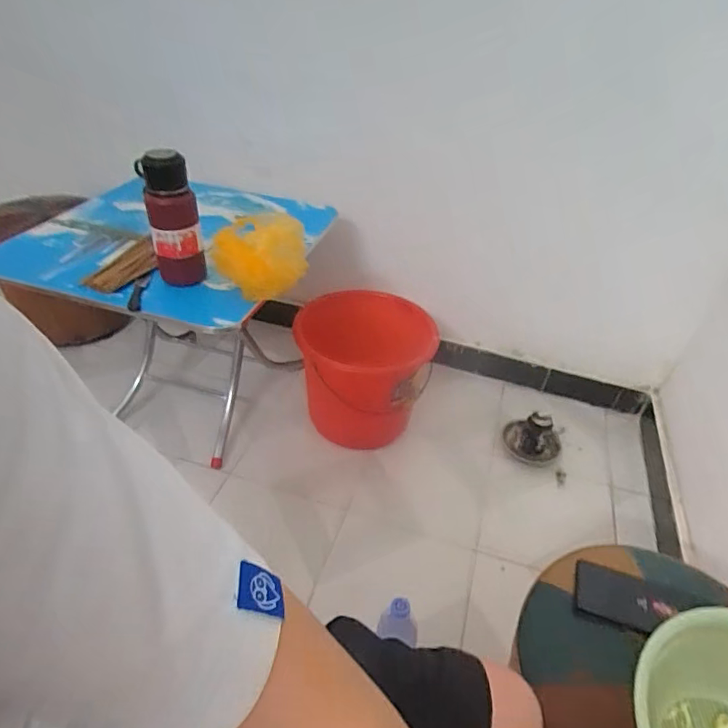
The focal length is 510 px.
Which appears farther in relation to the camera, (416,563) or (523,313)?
(523,313)

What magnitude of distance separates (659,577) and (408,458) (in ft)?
2.234

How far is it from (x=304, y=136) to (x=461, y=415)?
82.6 centimetres

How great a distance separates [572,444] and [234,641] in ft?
4.473

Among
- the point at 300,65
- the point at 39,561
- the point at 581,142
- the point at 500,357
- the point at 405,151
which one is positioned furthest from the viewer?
the point at 500,357

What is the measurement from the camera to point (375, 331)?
4.512 feet

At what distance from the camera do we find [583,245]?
1233 mm

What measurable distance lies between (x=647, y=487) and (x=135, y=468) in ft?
4.571

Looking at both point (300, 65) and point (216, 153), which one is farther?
point (216, 153)

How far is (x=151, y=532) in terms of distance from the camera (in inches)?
7.70

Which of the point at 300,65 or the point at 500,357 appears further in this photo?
the point at 500,357

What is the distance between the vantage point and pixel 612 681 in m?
0.557

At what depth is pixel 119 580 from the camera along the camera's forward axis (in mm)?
180

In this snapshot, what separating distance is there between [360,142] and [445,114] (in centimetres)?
19.3

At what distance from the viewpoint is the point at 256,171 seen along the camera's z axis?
1.333m

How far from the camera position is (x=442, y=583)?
1.046m

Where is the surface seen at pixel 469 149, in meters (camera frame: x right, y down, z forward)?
(0.213, -0.433, 1.019)

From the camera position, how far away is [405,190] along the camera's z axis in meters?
1.184

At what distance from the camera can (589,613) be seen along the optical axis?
635 mm

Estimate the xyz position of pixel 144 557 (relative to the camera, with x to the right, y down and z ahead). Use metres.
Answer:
(-0.082, 0.072, 0.188)

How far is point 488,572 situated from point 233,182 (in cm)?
119.0

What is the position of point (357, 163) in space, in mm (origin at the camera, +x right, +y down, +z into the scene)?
(-14, -442, 1113)

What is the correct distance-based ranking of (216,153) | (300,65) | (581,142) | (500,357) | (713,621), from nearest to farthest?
(713,621), (300,65), (581,142), (216,153), (500,357)
